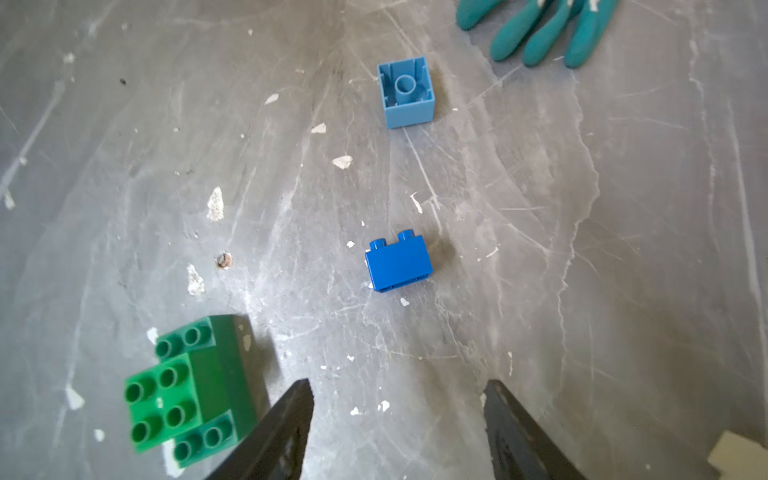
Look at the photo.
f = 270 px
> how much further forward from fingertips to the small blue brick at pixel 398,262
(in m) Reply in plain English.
The forward offset of the small blue brick at pixel 398,262 from the gripper's fingertips along the gripper's pointing direction is 0.059 metres.
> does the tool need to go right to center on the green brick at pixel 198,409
No.
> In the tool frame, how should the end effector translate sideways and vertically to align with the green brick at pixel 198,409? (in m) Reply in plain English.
To center the green brick at pixel 198,409 on the tool axis, the gripper moves 0.091 metres left and 0.033 metres down.
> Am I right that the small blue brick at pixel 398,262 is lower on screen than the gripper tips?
No.
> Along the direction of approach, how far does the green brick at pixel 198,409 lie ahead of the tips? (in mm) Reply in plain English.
The remaining forward travel before the fingers are even with the green brick at pixel 198,409 is 17 millimetres.
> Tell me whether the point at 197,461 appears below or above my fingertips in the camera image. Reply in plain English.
In the camera image, the point at 197,461 is below the fingertips.
